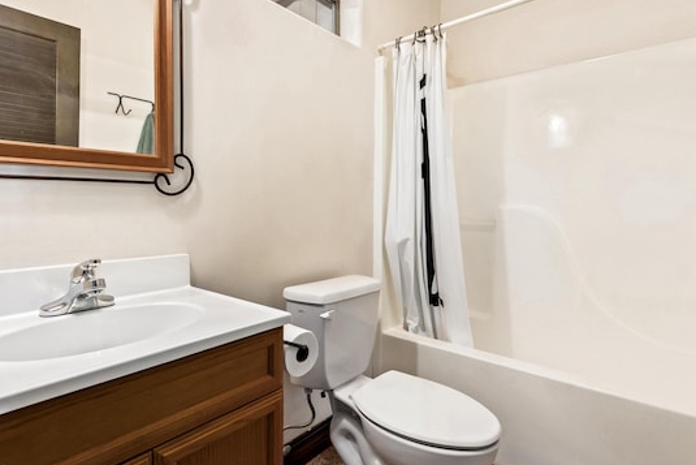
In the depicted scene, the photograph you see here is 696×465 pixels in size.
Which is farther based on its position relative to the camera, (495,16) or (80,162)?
(495,16)

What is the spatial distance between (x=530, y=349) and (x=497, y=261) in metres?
0.49

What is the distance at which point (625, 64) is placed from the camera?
1895mm

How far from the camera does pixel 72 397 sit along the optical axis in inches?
23.3

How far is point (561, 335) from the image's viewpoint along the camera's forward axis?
208cm

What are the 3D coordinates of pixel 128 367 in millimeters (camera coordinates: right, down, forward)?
(-370, 226, 643)

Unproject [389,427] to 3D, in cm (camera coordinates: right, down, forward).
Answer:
(12, 57, 116)

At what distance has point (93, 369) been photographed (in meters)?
0.60

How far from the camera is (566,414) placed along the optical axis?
4.82 ft

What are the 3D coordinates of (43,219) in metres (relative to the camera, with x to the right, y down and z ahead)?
(-0.77, -0.03, 0.94)

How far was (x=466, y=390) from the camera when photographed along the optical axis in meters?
1.69

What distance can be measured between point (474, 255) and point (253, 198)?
4.78 ft

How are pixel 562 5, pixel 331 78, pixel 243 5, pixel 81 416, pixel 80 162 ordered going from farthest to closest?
pixel 562 5, pixel 331 78, pixel 243 5, pixel 80 162, pixel 81 416

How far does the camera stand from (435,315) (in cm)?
190

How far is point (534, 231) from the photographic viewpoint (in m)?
2.15

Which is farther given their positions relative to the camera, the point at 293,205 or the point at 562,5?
the point at 562,5

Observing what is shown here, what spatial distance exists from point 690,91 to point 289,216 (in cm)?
186

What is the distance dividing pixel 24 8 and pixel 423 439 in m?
1.49

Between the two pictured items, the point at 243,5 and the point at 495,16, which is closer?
the point at 243,5

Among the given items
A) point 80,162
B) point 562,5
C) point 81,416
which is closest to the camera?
point 81,416

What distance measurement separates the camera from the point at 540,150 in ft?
7.00

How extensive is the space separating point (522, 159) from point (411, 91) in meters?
0.78

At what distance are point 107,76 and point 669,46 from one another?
90.4 inches
